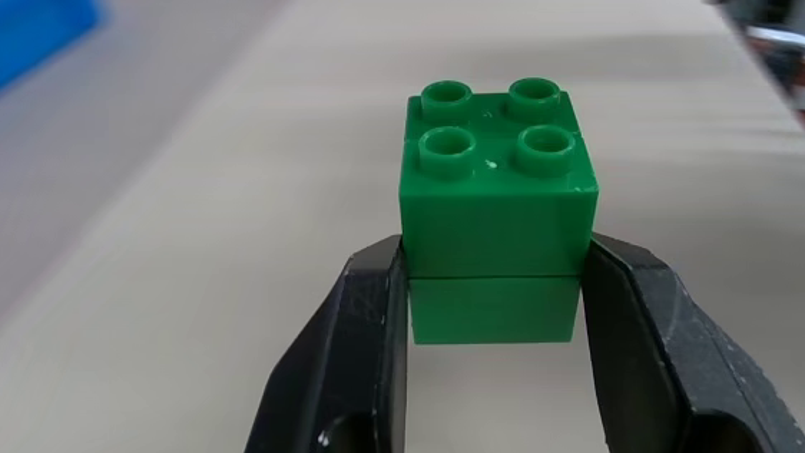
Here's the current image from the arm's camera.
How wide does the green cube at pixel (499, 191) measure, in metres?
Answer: 0.031 metres
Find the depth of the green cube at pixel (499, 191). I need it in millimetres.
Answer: 89 millimetres
